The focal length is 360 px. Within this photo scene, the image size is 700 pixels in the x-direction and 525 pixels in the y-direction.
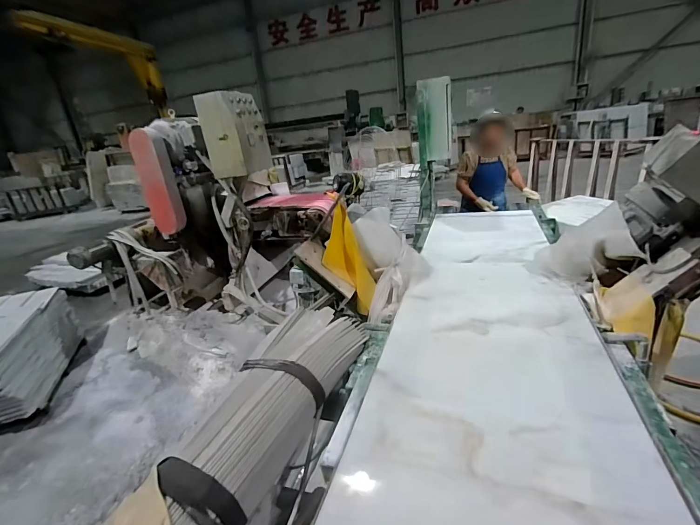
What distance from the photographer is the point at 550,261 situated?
142.4cm

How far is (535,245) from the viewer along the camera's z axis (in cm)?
176.3

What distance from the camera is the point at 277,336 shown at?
1.31 metres

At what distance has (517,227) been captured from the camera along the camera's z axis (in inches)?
77.48

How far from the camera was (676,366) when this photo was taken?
2101mm

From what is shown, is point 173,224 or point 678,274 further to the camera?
point 173,224

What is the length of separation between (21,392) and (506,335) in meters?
2.52

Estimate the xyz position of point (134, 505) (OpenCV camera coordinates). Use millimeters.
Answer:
(-465, 526, 787)

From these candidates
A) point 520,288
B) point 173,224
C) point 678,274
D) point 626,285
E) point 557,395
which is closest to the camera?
point 557,395

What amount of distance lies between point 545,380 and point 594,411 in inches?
4.65

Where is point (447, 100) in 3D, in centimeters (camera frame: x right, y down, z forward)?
(61.6, -101.8, 229.1)

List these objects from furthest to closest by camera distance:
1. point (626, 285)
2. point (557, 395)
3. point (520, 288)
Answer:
point (520, 288), point (626, 285), point (557, 395)

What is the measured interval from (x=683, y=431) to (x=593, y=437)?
1.35 m

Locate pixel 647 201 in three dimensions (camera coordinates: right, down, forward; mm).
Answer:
(1014, -207, 1243)

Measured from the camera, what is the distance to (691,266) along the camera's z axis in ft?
3.52

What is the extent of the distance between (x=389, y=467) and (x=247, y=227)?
7.177ft

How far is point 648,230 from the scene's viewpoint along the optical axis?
3.924 feet

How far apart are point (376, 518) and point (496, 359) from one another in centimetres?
54.0

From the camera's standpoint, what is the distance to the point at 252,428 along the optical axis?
970 millimetres

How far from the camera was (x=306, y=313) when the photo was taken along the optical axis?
4.596 ft

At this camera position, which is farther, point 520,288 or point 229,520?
point 520,288

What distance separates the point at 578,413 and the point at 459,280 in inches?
30.66

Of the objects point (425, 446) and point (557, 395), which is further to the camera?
point (557, 395)
